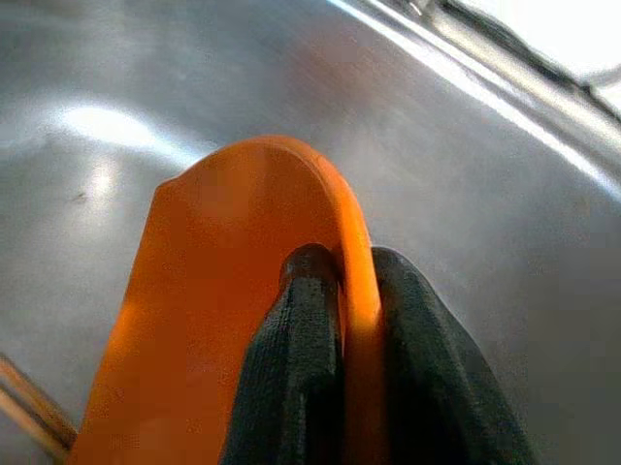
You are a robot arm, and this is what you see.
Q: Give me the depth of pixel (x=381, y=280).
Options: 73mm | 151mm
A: 73mm
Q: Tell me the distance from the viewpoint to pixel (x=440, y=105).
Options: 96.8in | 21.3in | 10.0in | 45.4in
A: 10.0in
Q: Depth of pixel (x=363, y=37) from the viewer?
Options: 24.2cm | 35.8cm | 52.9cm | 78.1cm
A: 24.2cm
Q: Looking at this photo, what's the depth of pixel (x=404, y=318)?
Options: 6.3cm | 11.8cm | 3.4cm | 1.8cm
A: 6.3cm
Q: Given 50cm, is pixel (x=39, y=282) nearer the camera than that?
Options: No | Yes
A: Yes
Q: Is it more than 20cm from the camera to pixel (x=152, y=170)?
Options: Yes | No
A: Yes
